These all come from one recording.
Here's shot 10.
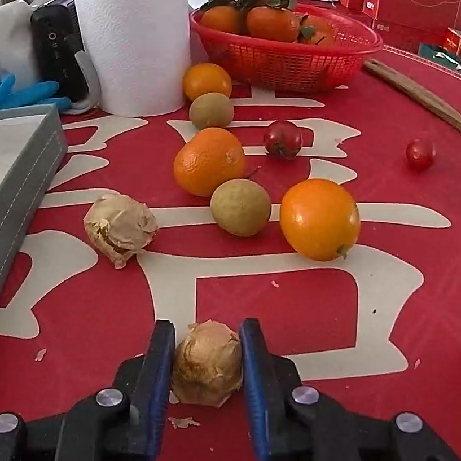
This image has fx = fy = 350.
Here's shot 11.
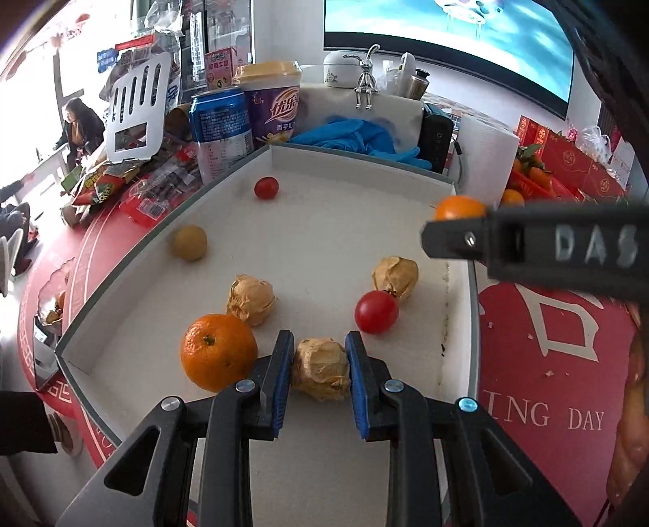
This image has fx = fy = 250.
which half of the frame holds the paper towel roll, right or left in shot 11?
right
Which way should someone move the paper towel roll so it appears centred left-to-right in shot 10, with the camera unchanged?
right
